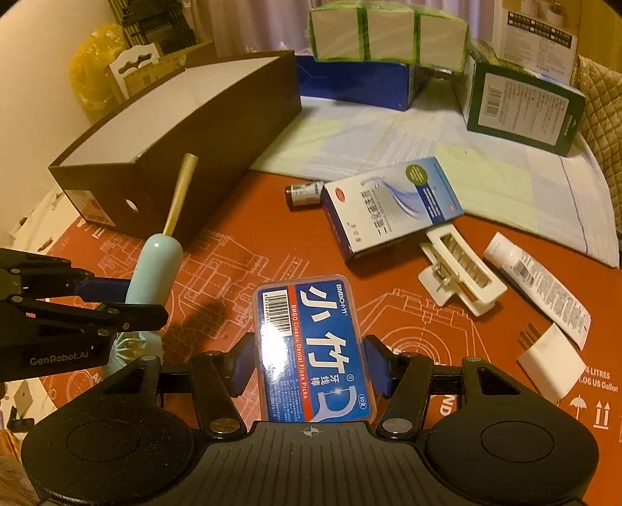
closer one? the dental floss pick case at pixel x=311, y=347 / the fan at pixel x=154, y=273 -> The dental floss pick case
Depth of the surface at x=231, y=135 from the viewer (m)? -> ~0.325 m
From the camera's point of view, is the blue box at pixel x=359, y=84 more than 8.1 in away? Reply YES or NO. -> YES
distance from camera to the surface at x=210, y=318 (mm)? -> ~243 mm
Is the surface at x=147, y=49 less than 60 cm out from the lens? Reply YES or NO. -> NO
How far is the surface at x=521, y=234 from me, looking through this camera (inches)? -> ~10.3 in
